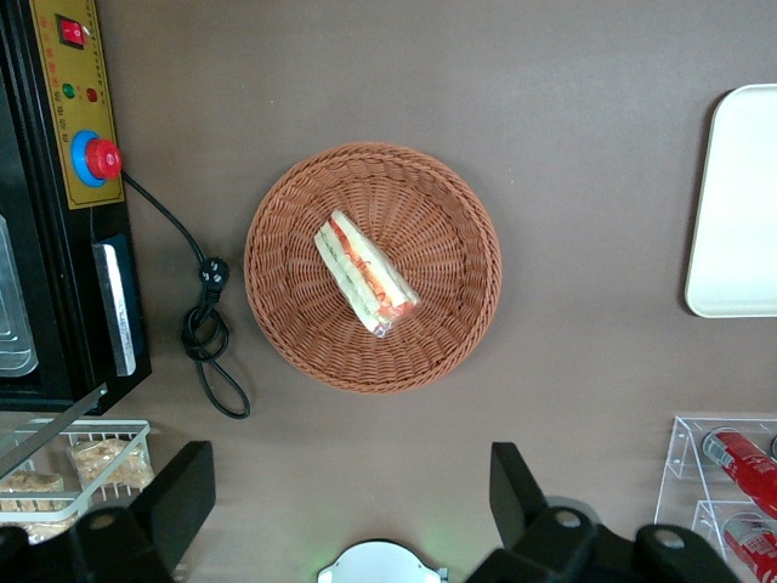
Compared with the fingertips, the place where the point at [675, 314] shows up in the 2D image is higher.
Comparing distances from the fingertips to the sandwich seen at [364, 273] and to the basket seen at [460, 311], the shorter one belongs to the sandwich.
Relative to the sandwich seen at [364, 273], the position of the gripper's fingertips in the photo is lower.
